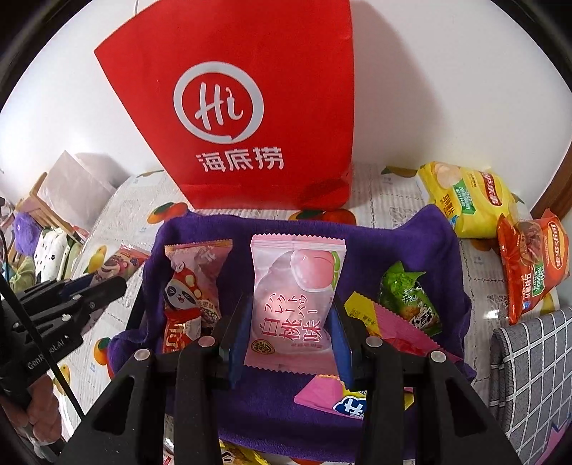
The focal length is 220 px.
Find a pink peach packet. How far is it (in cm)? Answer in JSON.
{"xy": [297, 300], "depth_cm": 10.7}
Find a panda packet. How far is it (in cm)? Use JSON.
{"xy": [190, 286], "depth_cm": 17.3}
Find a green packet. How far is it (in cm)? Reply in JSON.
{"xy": [408, 297], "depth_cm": 14.5}
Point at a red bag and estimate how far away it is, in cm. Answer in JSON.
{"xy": [250, 107], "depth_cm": 15.3}
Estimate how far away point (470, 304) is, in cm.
14.5
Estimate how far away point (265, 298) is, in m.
0.110
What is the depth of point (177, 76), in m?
0.123
